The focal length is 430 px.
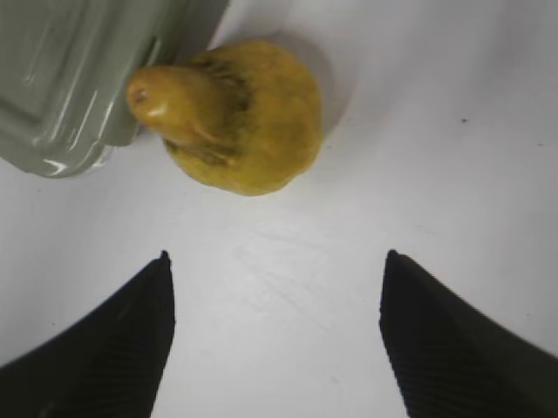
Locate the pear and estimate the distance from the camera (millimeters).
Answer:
(244,113), 167 millimeters

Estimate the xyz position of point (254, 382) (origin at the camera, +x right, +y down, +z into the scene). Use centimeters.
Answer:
(-1.6, 11.2, 25.4)

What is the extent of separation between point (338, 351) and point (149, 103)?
169mm

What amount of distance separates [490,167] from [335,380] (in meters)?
0.142

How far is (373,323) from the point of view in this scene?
0.233m

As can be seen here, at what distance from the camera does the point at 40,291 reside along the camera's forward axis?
270mm

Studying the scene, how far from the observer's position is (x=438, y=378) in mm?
86

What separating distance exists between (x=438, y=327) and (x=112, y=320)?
6.4 cm

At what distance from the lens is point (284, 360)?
248 mm

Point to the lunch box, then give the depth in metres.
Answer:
[78,78], 0.183 metres

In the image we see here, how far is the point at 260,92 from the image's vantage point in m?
0.170

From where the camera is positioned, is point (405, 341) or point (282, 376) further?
point (282, 376)

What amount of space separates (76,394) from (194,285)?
19.1cm

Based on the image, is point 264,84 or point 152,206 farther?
point 152,206

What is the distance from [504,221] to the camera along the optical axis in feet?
0.691

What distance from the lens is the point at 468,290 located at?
0.722ft

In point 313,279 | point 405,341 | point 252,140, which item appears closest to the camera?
point 405,341

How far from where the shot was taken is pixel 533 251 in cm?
21.0

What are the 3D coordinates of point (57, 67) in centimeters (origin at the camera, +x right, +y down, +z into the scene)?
(-9.8, -5.5, 18.8)
